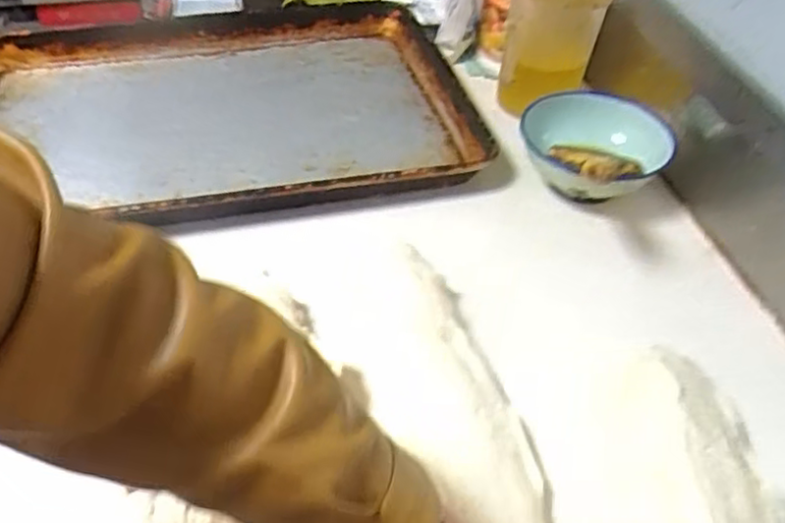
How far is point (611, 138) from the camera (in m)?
0.699
